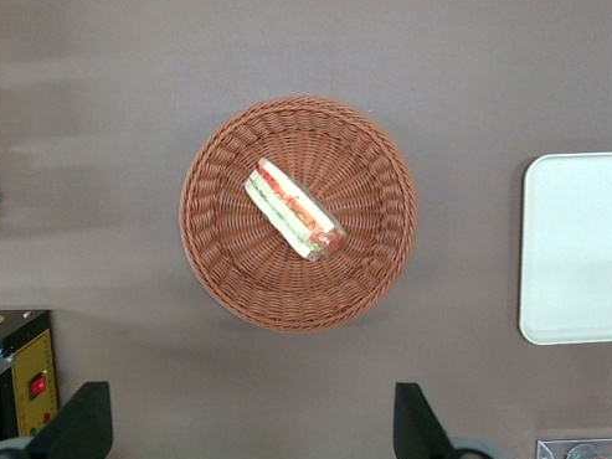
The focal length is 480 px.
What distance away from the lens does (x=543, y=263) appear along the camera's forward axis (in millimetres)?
646

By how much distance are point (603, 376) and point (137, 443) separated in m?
0.66

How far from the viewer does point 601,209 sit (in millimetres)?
640

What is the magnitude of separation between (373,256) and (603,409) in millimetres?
412

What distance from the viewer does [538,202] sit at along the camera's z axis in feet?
2.08

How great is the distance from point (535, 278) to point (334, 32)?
0.41 metres

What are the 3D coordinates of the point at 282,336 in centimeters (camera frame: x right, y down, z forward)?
(-3.2, 14.4, 64.5)

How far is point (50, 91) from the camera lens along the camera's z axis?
58.2 centimetres

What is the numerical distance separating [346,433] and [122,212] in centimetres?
42.8

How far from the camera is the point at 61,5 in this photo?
1.868 feet

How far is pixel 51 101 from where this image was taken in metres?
0.58

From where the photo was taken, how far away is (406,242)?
573 mm

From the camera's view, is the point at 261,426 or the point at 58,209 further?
the point at 261,426

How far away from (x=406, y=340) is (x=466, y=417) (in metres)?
0.15

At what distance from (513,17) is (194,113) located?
1.348 ft

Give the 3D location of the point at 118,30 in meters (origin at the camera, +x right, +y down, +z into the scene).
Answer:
(-0.227, -0.241, 0.577)

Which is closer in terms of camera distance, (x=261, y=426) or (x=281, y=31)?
(x=281, y=31)

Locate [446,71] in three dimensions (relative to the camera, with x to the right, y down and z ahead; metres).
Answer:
(0.174, -0.197, 0.605)

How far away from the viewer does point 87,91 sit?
58.5cm

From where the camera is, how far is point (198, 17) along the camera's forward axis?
1.905 feet

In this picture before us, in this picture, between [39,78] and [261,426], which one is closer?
[39,78]
